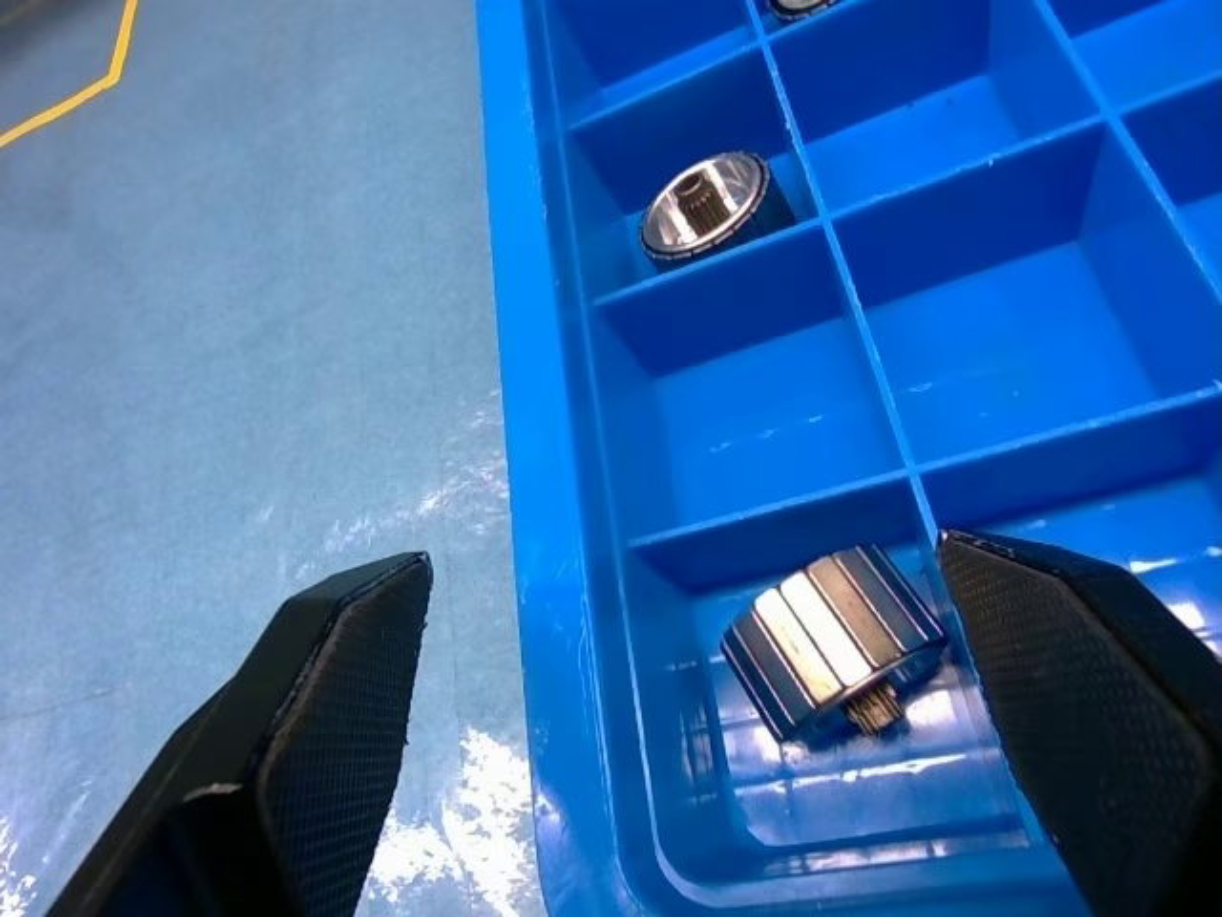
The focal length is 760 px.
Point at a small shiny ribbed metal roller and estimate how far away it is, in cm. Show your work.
Location: (837, 639)
Edges: (757, 705), (917, 598)
Span in pixels = √((917 − 757)² + (705 − 598)²) = 192 px
True span ≈ 3.2 cm
Distance from the camera = focal length × true span ÷ span in pixels = 760 × 3.2 ÷ 192 = 12.7 cm
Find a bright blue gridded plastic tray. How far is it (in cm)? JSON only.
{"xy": [974, 342], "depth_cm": 15.9}
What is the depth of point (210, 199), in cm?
29.4
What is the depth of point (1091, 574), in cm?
7.6
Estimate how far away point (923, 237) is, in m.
0.153
